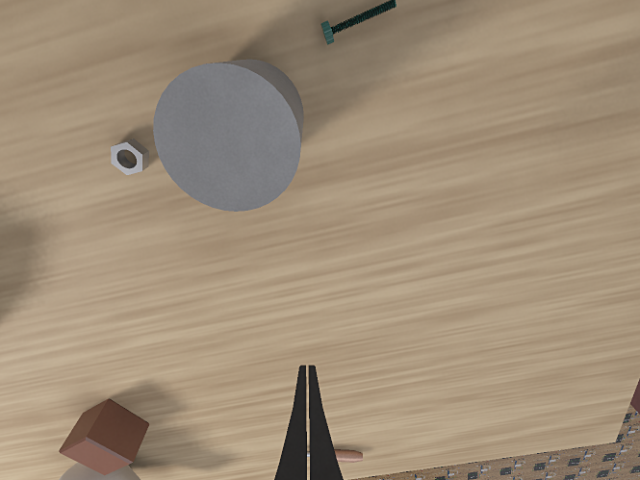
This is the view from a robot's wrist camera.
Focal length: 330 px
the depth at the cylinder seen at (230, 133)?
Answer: 94 millimeters
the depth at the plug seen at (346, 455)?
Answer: 261 millimeters
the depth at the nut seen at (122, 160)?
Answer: 144 millimeters
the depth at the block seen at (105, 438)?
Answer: 213 millimeters
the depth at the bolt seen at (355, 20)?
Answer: 120 millimeters
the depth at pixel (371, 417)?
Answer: 247 millimeters
